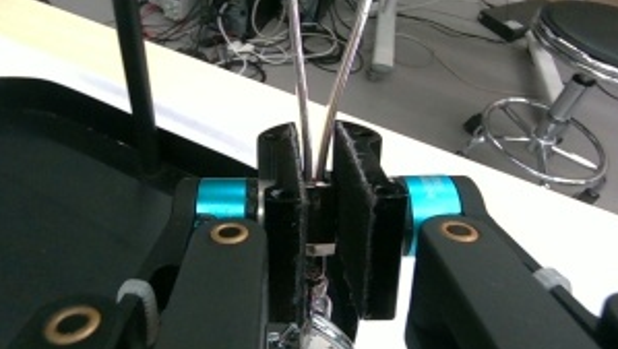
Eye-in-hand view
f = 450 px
[request] Depth check: is the spot at (27, 122) in front of the spot at (588, 172) from the camera's point of view? (Y/N)
[reply] Y
[request] closer one? the spot at (275, 168) / the spot at (563, 27)
[reply] The spot at (275, 168)
[request] Given 90 centimetres, is the spot at (478, 93) nearer the camera than that? (Y/N)
[reply] N
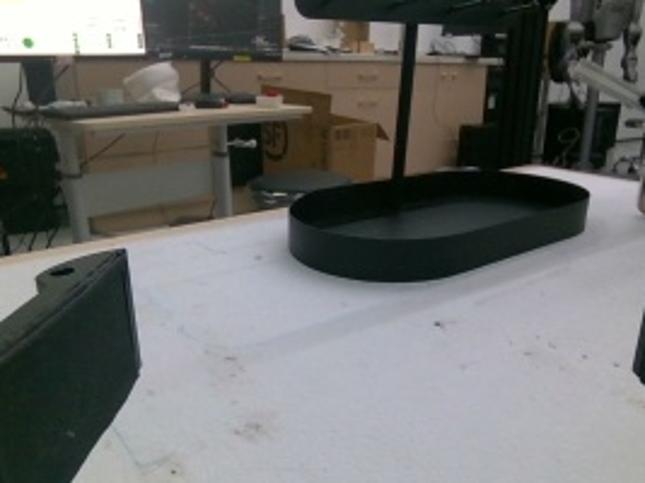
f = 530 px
[request] Depth check: is the spot at (513, 464) in front of the spot at (189, 368) from the camera's point of view? (Y/N)
[reply] Y
[request] closer one? the spot at (15, 184) / the spot at (85, 20)
[reply] The spot at (85, 20)
[request] Given 70 centimetres, is the spot at (477, 252) nearer the camera than that? (Y/N)
[reply] Y
